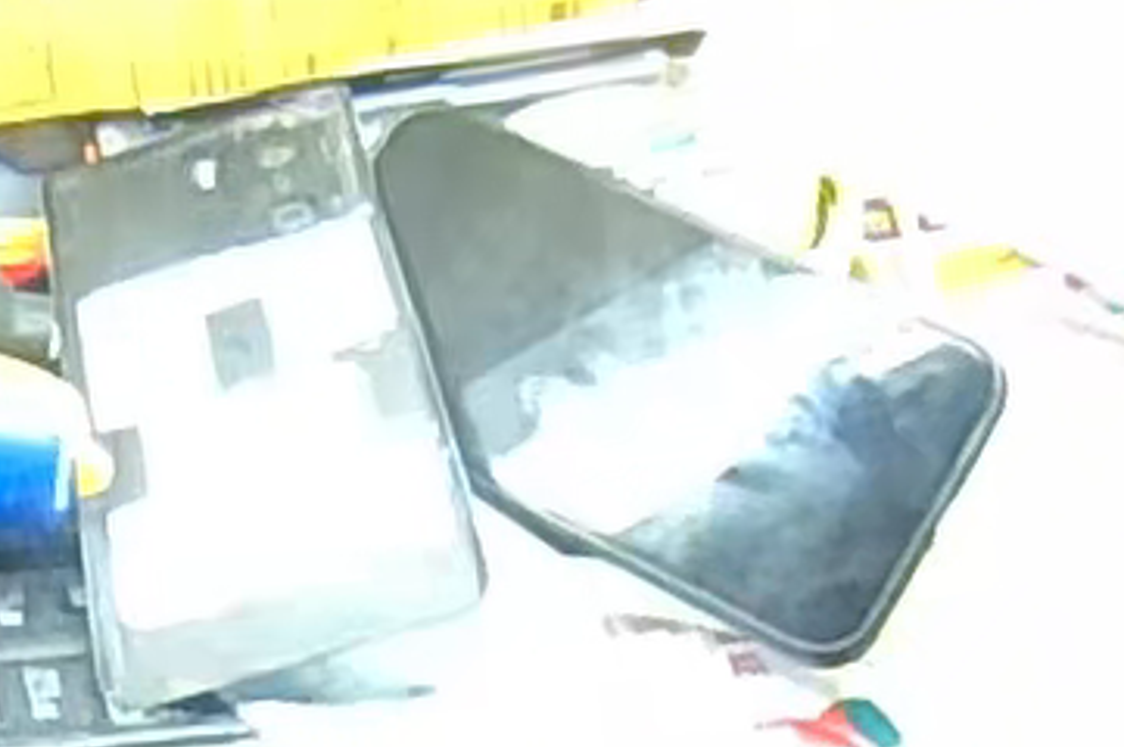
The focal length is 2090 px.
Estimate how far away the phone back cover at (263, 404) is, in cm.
42.8
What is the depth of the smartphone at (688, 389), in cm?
43.2
